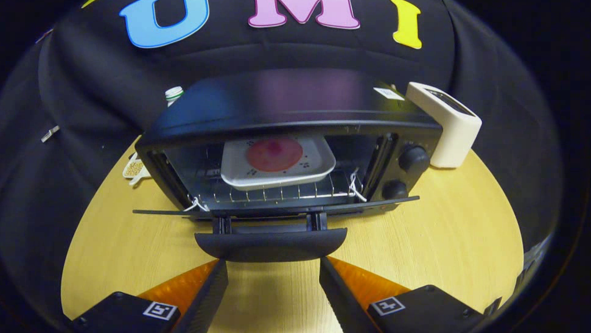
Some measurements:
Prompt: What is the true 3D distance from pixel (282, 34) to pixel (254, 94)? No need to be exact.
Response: My estimate is 0.52 m.

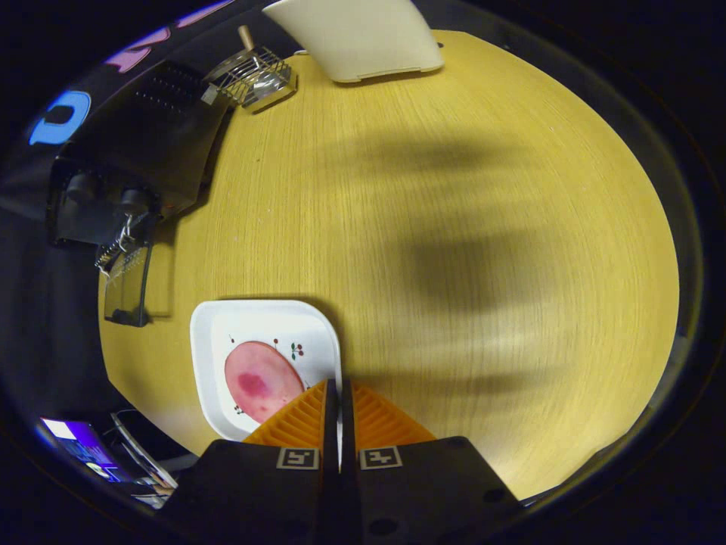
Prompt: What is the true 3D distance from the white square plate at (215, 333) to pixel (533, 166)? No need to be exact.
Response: My estimate is 0.30 m.

